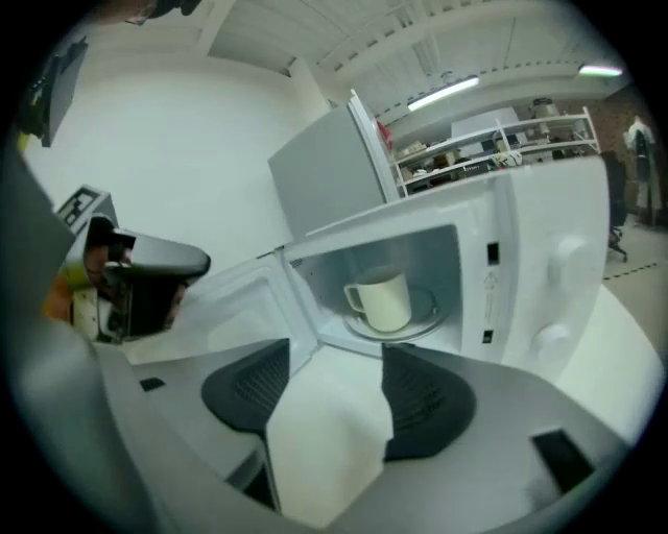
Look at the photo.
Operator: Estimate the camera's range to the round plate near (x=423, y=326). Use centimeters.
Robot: approximately 26.1 cm
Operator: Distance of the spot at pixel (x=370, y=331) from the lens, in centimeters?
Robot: approximately 30.1 cm
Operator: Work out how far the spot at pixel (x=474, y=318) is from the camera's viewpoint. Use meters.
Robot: approximately 0.142 m
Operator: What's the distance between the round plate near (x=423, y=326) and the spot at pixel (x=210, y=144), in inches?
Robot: approximately 46.2 in
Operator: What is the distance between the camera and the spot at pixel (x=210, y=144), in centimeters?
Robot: approximately 57.8 cm
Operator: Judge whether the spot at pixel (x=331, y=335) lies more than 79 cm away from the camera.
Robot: nope
